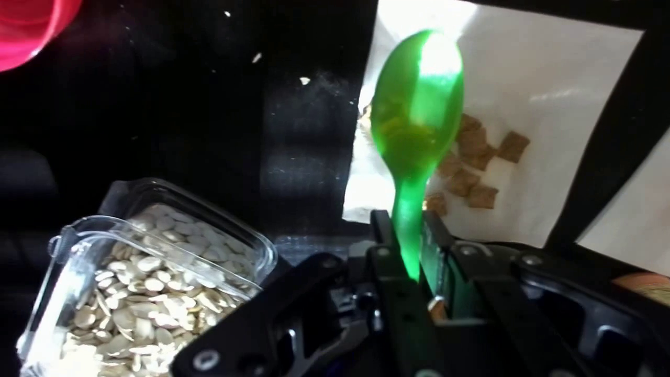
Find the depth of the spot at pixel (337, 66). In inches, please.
9.9 inches.
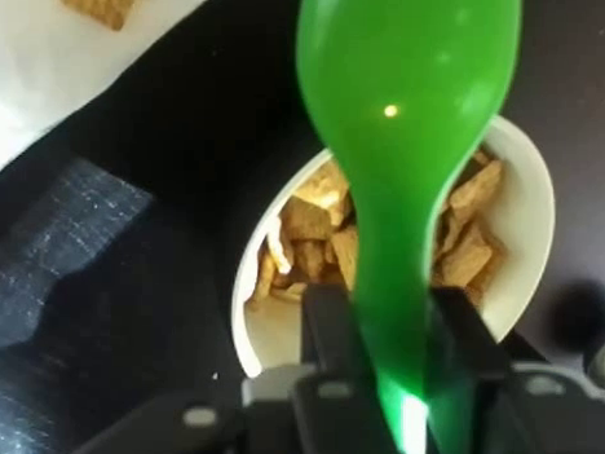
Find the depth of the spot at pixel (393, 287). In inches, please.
6.2 inches.
